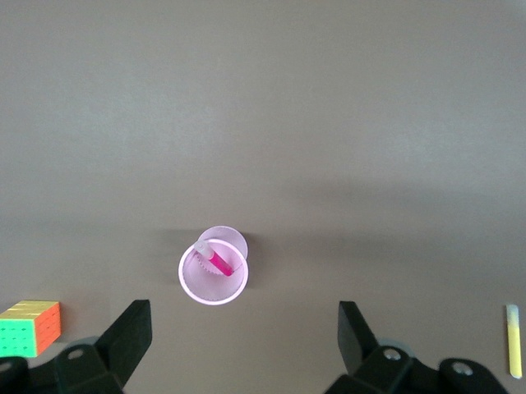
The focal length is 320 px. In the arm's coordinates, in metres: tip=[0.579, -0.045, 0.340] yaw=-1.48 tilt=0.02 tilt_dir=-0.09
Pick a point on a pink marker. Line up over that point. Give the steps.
Pink marker: pixel (219, 262)
Where the gripper would land: (258, 224)
Offset right in the image ≈ -0.055 m
Offset up in the image ≈ -0.042 m
Image right, in the arm's axes = (cos(yaw), sin(yaw)) = (cos(-1.48), sin(-1.48)) = (0.091, -0.996)
Image up, in the arm's axes = (-sin(yaw), cos(yaw)) = (0.996, 0.091)
Move = offset right · image right + offset up · image up = -0.055 · (0.091, -0.996) + (-0.042) · (0.996, 0.091) = (-0.047, 0.051) m
New position = tip + move = (0.579, -0.045) + (-0.047, 0.051) = (0.532, 0.006) m
Distance to move = √((-0.047)² + 0.051²) = 0.069 m
Lined up before the move (within 0.02 m)? 0.069 ≥ 0.02, so no
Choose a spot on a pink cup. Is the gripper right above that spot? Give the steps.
Pink cup: pixel (205, 288)
Where the gripper would land: (258, 224)
Offset right in the image ≈ -0.076 m
Offset up in the image ≈ -0.080 m
Image right, in the arm's axes = (cos(yaw), sin(yaw)) = (cos(-1.48), sin(-1.48)) = (0.091, -0.996)
Image up, in the arm's axes = (-sin(yaw), cos(yaw)) = (0.996, 0.091)
Move = offset right · image right + offset up · image up = -0.076 · (0.091, -0.996) + (-0.080) · (0.996, 0.091) = (-0.087, 0.068) m
New position = tip + move = (0.579, -0.045) + (-0.087, 0.068) = (0.492, 0.023) m
Distance to move = √((-0.087)² + 0.068²) = 0.110 m
Lined up (within 0.02 m)? 0.110 ≥ 0.02, so no
